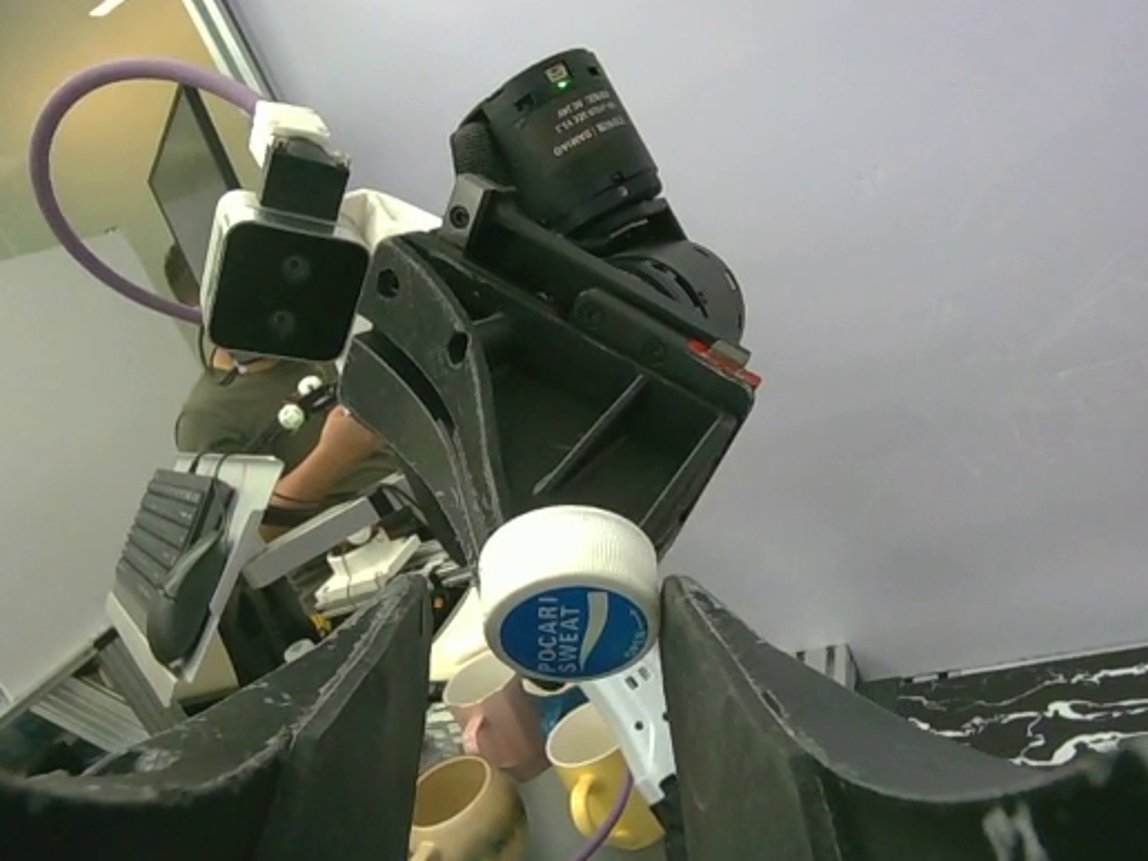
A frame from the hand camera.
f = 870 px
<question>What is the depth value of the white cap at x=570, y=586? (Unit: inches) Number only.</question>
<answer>5.3</answer>
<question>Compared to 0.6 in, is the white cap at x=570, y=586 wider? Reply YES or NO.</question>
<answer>YES</answer>
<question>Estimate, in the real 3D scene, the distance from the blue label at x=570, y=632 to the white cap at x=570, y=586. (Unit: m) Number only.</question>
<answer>0.011</answer>
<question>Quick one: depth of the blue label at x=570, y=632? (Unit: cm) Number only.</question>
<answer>14.3</answer>
